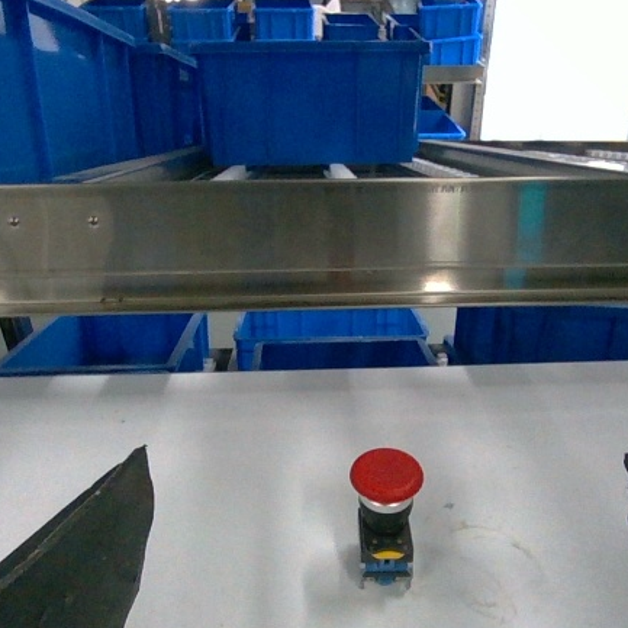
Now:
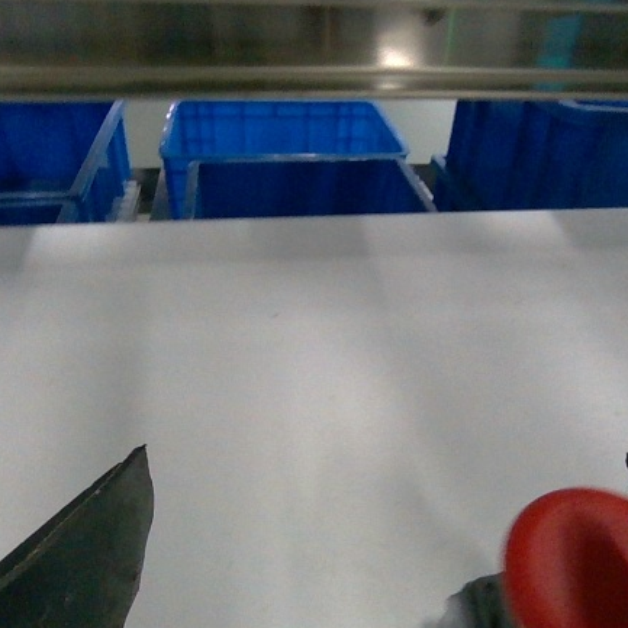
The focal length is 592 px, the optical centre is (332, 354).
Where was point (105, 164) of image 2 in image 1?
[191, 347]
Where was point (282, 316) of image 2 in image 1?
[296, 418]
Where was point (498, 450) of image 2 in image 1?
hidden
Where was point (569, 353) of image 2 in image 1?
[454, 438]
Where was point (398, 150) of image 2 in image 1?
[420, 332]
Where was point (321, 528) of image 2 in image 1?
[303, 508]
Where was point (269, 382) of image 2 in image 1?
[285, 448]
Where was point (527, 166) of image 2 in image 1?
[500, 342]
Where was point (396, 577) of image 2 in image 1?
[337, 528]
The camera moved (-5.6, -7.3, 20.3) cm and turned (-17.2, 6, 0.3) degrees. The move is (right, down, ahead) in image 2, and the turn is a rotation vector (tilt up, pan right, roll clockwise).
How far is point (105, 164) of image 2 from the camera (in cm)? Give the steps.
Same point in image 1: (191, 347)
Lens distortion: small
Corrected for the turn = (191, 347) rotated by (17.2, -6, -0.3) degrees = (113, 161)
Disparity in x = 113 - 105 = 8 px, too small to triangulate
Estimated depth: about 97.7 cm
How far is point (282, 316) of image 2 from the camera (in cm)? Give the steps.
Same point in image 1: (296, 418)
Lens distortion: small
Corrected for the turn = (296, 418) rotated by (17.2, -6, -0.3) degrees = (232, 238)
Disparity in y = 238 - 316 = -78 px
Pixels from centre = 238 - 354 = -116 px
Depth = (focal length * move down - pixels from centre * move ahead) / disparity = (592 * (-7.3) - (-116) * 20.3) / (-78) = (-4321.6 - (-2354.8)) / (-78) = -1966.8 / (-78) = 25.2 cm
